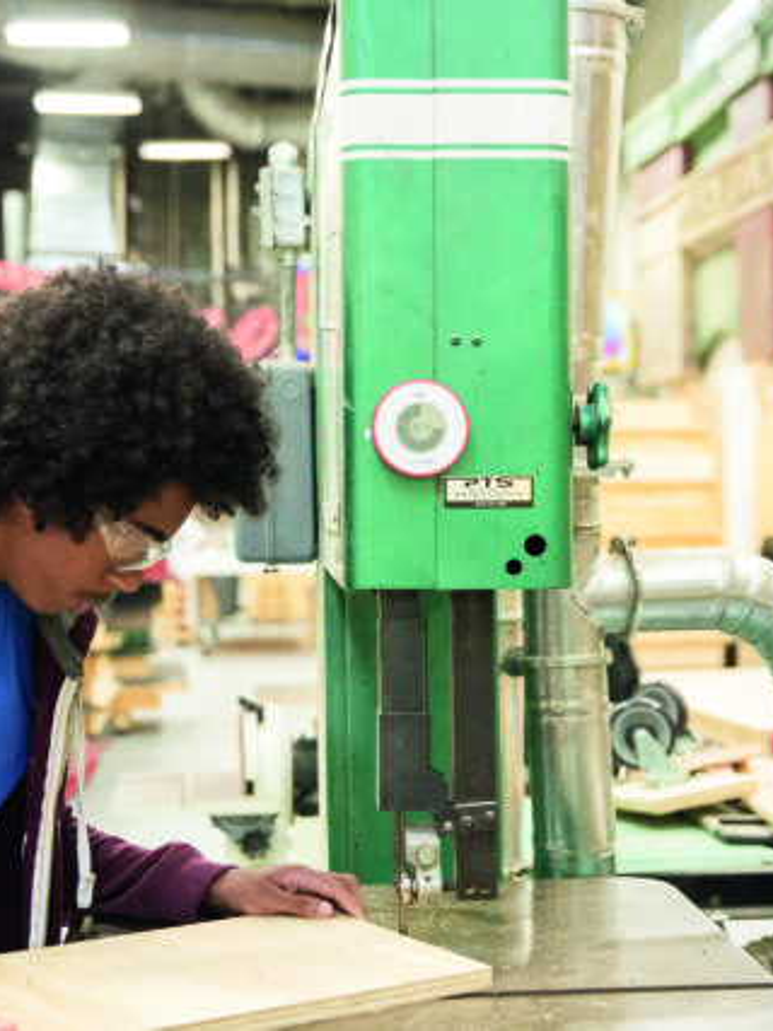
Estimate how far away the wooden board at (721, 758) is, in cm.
257.8
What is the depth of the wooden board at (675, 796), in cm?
237.9
